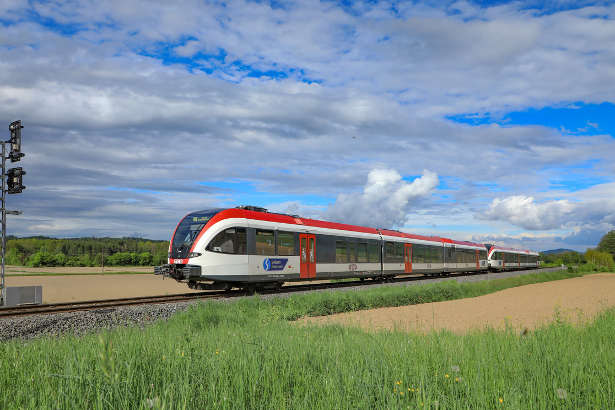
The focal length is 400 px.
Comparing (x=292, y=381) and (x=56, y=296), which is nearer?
(x=292, y=381)

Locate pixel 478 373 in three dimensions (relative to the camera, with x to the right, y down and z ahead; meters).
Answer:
(1.60, 1.58, 3.78)

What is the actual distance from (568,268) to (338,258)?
41.3 meters

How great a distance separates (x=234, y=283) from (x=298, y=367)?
45.4 ft

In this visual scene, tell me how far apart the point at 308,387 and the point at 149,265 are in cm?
7682

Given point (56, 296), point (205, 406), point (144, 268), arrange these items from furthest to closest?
1. point (144, 268)
2. point (56, 296)
3. point (205, 406)

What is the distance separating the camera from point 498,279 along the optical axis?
1204 inches

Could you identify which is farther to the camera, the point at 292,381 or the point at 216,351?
the point at 216,351

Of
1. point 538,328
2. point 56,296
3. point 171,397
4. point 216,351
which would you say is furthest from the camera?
point 56,296

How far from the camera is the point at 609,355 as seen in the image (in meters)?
4.59

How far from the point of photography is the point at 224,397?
3204 mm

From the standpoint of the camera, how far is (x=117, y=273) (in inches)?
2096

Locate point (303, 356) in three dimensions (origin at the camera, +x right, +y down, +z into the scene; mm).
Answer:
(-41, 1658, 4377)

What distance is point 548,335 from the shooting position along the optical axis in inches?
231

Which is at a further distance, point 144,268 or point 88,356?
point 144,268

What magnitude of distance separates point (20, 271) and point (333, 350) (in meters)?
61.7

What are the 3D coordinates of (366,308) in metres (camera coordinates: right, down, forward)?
(2.15, 3.80, 14.72)

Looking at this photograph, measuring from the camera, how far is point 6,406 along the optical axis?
3046 millimetres

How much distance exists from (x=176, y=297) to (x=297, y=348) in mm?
12548

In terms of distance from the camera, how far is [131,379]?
3.35m

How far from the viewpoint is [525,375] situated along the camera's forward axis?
12.7 feet

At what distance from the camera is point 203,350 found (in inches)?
177

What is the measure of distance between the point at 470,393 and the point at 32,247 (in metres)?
84.1
